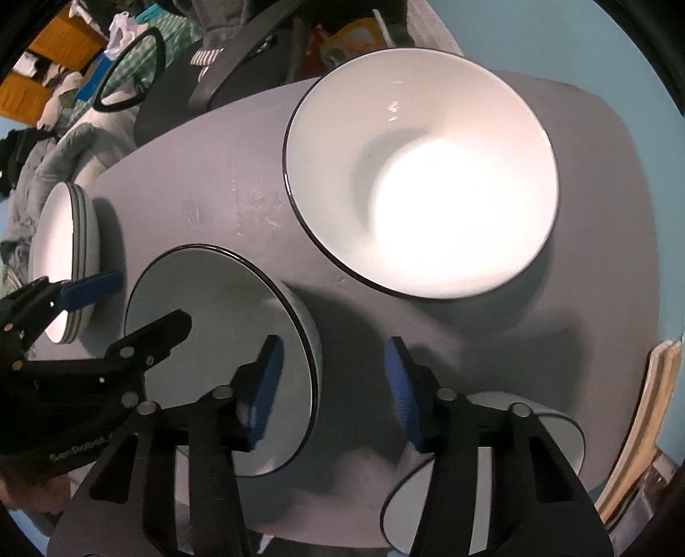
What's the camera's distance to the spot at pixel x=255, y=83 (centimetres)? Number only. 39.8
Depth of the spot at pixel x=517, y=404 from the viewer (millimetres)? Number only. 68
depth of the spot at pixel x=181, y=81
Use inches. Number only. 17.6
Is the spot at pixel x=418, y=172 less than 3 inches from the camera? no
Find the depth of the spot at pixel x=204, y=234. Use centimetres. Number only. 17.0
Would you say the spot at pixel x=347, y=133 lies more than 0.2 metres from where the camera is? no
